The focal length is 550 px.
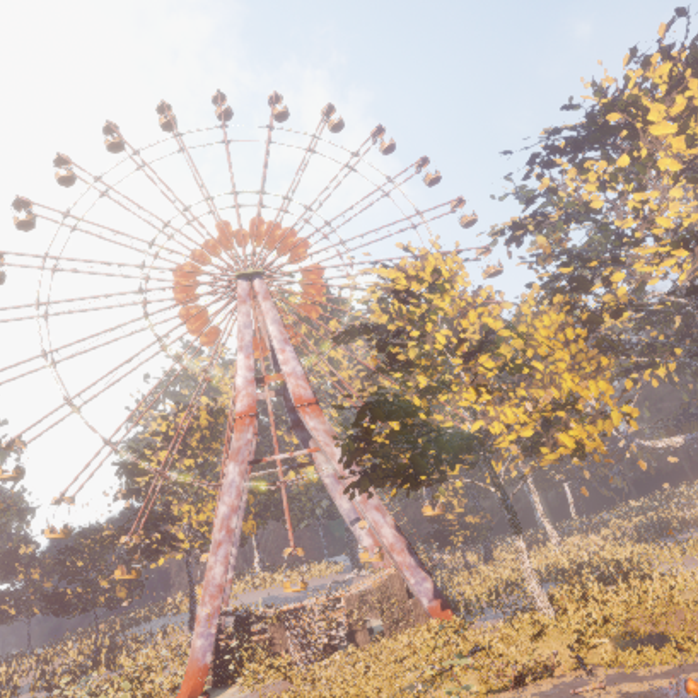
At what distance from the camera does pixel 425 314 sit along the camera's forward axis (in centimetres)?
2821

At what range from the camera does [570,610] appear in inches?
1049

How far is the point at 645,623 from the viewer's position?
23560 mm

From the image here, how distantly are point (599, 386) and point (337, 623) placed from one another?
2222cm

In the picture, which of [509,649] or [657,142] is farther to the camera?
[657,142]

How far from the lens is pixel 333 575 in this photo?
77332 mm

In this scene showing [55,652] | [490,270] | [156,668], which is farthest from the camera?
[55,652]

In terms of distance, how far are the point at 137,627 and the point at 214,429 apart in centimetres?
2872

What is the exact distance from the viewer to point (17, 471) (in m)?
36.7

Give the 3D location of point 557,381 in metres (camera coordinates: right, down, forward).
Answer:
(9.52, 1.40, 26.28)

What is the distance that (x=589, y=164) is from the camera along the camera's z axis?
120ft

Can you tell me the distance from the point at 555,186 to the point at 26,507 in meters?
66.7

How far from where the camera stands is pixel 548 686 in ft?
70.3

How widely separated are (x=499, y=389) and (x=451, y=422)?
241 inches

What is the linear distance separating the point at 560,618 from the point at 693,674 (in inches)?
298

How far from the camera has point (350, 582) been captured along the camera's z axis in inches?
2586

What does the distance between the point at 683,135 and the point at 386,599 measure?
112ft

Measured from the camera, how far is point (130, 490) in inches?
2009

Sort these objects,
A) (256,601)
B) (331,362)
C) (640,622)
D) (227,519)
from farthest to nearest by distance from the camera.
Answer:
(331,362)
(256,601)
(227,519)
(640,622)

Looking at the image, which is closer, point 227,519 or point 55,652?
point 227,519

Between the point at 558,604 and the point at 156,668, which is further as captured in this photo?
the point at 156,668

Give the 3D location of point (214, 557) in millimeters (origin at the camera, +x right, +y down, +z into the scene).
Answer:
(-8266, 12420, 33259)

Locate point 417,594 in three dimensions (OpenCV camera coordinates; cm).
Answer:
(391, 1460, 3422)
